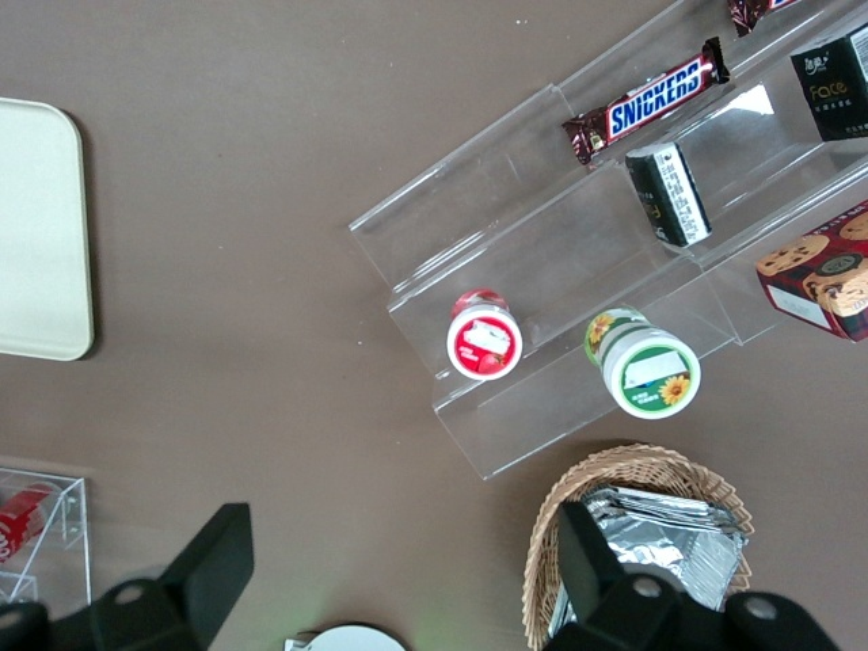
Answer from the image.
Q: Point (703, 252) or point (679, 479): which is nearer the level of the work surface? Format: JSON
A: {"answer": "point (679, 479)"}
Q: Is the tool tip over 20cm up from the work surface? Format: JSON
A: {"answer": true}
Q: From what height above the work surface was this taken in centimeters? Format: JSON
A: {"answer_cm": 53.5}
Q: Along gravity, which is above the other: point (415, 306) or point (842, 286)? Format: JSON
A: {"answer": "point (842, 286)"}
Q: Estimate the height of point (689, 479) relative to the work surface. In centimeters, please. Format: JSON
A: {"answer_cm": 4.1}
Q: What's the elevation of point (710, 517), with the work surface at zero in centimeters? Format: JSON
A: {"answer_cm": 7.3}
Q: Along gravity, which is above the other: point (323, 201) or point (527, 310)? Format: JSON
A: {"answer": "point (527, 310)"}
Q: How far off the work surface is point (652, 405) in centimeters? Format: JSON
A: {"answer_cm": 23.4}
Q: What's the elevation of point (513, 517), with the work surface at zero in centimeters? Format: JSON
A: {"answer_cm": 0.0}
